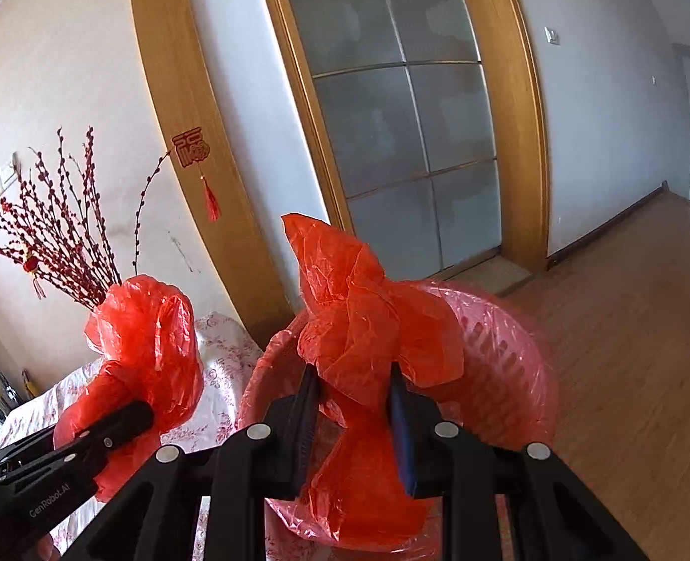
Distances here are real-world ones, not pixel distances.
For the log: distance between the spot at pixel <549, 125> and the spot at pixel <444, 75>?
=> Approx. 51.2 centimetres
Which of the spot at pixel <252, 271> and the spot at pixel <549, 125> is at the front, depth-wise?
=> The spot at pixel <252, 271>
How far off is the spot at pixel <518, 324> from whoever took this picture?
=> Approx. 25.1 centimetres
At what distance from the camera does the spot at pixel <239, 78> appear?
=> Approx. 64.0 centimetres
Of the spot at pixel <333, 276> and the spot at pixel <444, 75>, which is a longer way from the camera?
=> The spot at pixel <444, 75>
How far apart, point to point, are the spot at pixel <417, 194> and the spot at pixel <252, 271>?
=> Approx. 81.0 centimetres
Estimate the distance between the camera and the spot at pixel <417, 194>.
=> Approx. 129.4 centimetres
